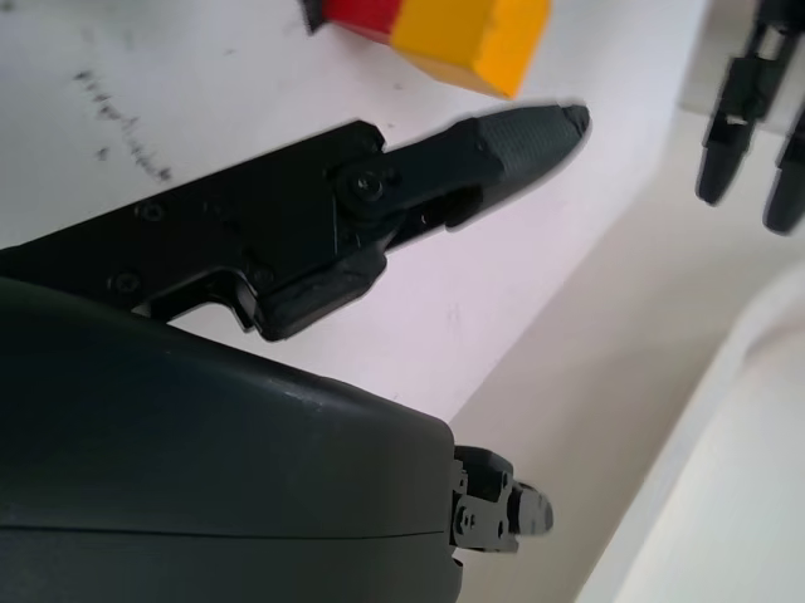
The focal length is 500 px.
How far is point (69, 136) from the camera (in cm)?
19.4
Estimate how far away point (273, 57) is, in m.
0.244
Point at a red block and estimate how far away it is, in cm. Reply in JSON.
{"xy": [370, 18], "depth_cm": 23.5}
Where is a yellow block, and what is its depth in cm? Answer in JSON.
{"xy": [476, 44], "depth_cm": 20.6}
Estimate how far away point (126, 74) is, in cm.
19.8
